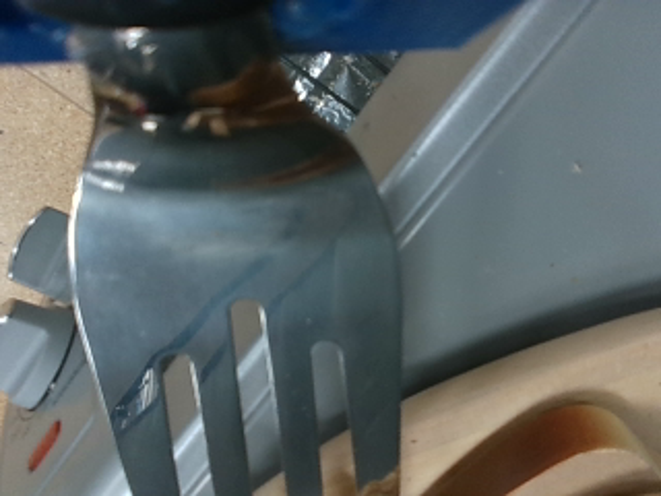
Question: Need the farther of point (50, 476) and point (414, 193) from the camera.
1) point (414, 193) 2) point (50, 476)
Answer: 2

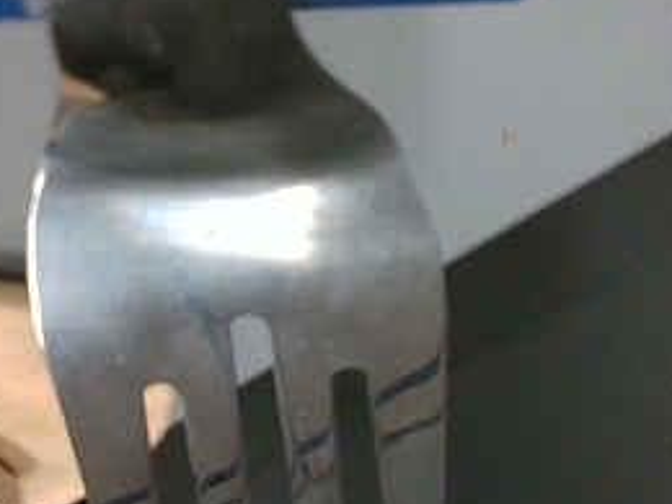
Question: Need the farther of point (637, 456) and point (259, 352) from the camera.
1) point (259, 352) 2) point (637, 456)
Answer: 2

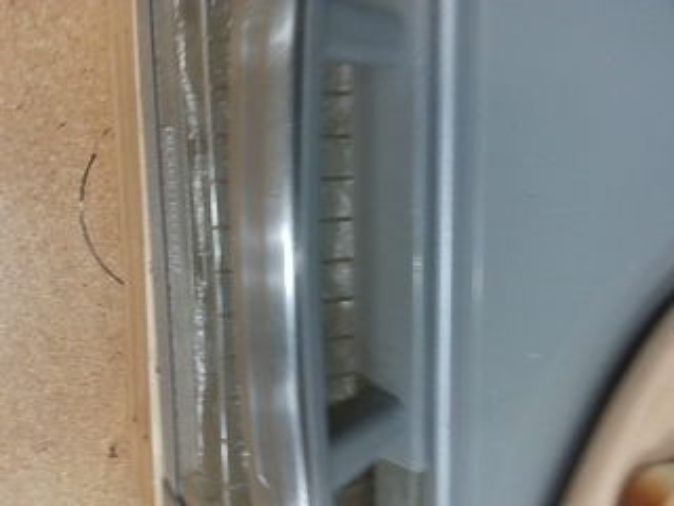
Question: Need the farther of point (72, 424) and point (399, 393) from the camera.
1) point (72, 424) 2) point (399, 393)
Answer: 1

